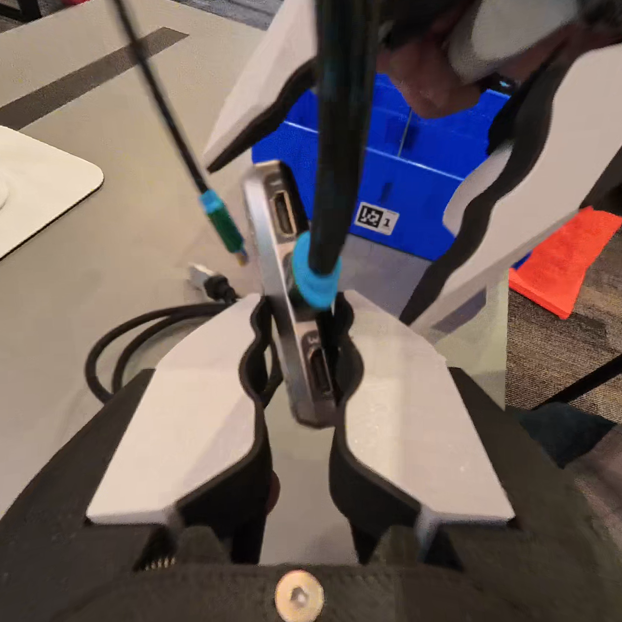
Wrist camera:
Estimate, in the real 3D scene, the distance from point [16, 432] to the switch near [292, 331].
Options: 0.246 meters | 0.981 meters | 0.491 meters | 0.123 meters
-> 0.246 meters
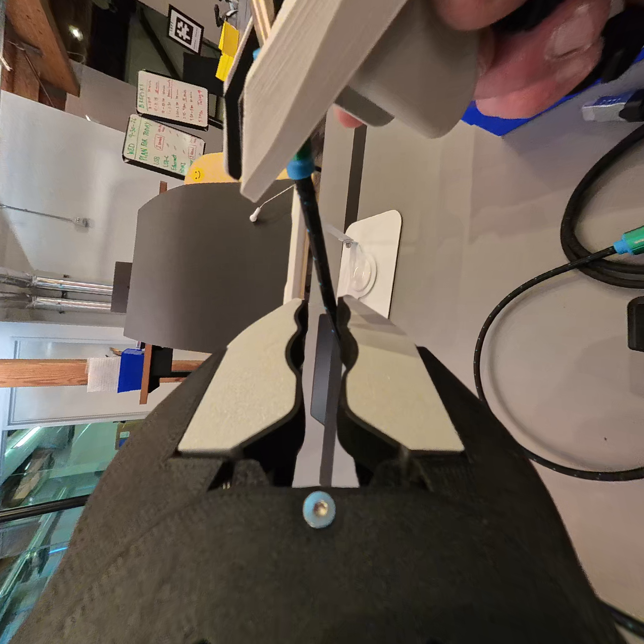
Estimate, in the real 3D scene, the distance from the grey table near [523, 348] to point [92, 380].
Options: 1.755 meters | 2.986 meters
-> 1.755 meters
